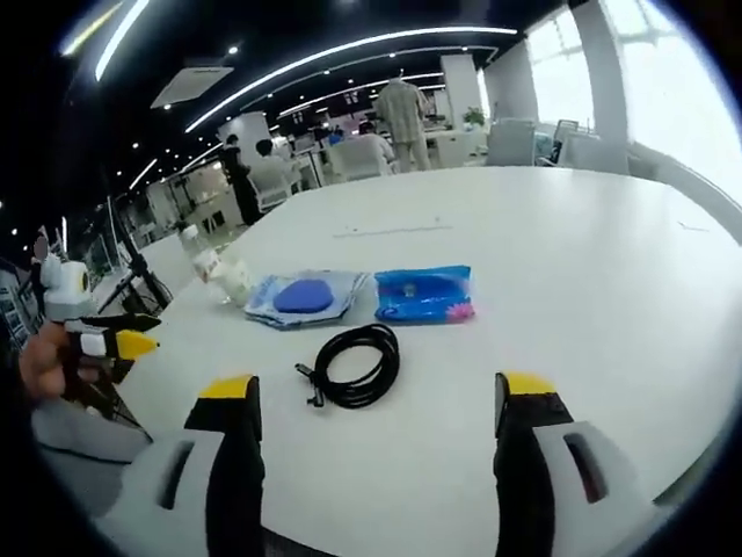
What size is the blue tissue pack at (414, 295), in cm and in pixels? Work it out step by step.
Actual size ≈ 12.2 cm
Endpoints: (378, 297), (469, 293)
Size in the image = √((469 - 378)² + (297 - 293)²) = 91 px
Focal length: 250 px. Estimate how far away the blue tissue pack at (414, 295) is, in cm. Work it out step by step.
Depth = focal length × actual size / size in the image = 250 × 12.2 / 91 = 33.5 cm
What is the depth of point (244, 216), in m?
3.415
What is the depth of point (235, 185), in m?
3.079
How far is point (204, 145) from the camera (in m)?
4.259
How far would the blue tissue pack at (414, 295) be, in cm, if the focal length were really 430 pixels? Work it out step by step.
Depth = focal length × actual size / size in the image = 430 × 12.2 / 91 = 57.6 cm
